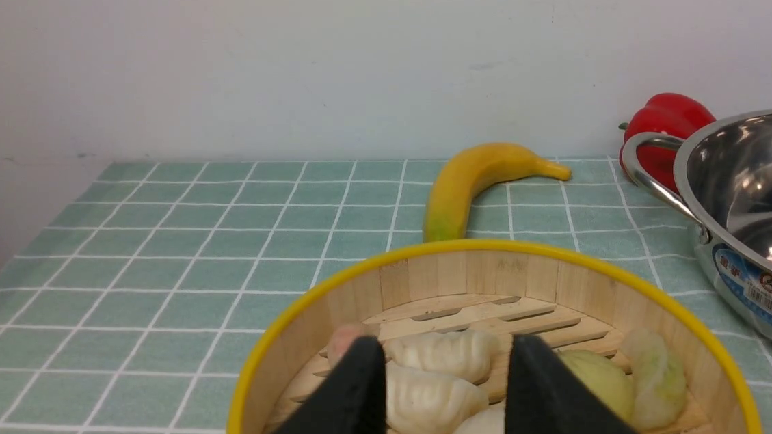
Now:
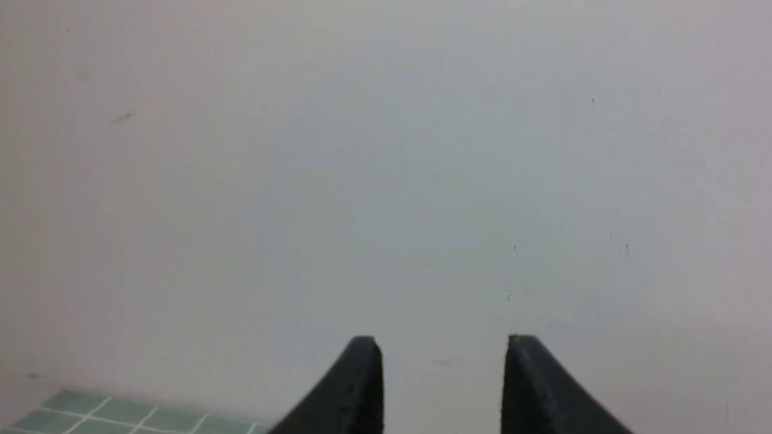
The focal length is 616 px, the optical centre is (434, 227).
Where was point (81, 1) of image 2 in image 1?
out of view
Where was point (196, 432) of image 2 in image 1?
[251, 179]
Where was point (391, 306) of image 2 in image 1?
[414, 12]
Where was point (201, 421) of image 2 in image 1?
[253, 168]
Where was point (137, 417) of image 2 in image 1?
[190, 175]
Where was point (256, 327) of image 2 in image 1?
[277, 63]
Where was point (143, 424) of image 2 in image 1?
[197, 180]
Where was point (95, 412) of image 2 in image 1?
[149, 177]
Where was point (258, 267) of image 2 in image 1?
out of view
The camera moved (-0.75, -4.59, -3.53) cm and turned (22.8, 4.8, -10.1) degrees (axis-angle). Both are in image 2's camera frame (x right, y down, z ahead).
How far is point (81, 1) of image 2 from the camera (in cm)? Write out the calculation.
Same point in image 1: out of view, so can't triangulate
Estimated depth ≈ 53.7 cm
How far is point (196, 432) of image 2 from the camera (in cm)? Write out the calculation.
Same point in image 1: (251, 179)
Lens distortion: small
Without the rotation = (251, 179) rotated by (-22.8, -4.8, 10.1) degrees = (174, 393)
Disparity in y = 393 - 432 = -39 px
Pixels from centre = 393 - 227 = 166 px
Depth = (focal length * move down - pixels from centre * move ahead) / disparity = (616 * (-4.59) - 166 * (-3.53)) / (-39) = (-2827.44 - (-585.98)) / (-39) = -2241.46 / (-39) = 57.5 cm
